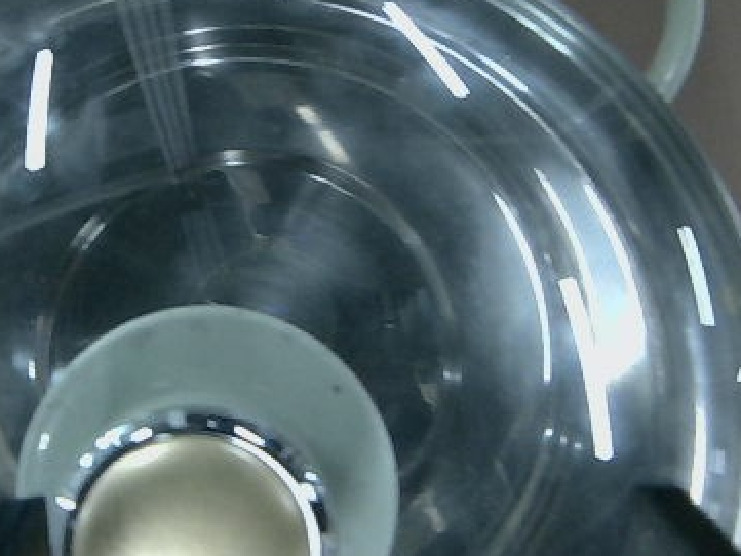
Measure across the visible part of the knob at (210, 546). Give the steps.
Actual span: about 3.9 cm
Edges: (68, 546), (319, 546)
Apparent span = 319 - 68 = 251 px
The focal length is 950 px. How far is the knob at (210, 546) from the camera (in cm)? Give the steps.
Depth = focal length * actual span / apparent span = 950 * 3.9 / 251 = 14.8 cm
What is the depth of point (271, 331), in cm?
17.4
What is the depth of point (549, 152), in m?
0.224
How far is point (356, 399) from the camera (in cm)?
17.4
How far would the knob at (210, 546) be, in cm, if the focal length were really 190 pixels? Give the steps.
Depth = focal length * actual span / apparent span = 190 * 3.9 / 251 = 3.0 cm
